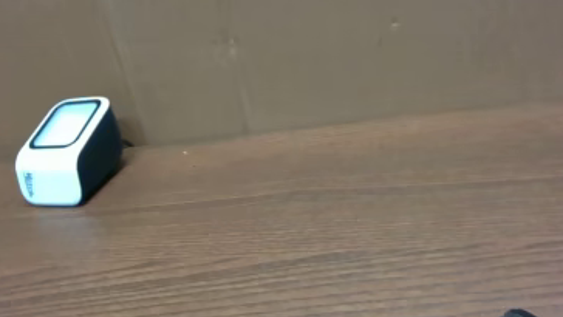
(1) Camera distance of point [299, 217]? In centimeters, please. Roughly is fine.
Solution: around 47 cm
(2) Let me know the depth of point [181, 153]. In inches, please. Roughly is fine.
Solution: around 25 in
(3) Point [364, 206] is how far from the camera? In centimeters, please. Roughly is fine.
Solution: around 46 cm
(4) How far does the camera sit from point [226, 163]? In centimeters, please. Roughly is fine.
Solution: around 59 cm
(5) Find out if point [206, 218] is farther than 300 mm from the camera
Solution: yes
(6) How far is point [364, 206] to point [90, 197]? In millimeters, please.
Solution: around 317 mm
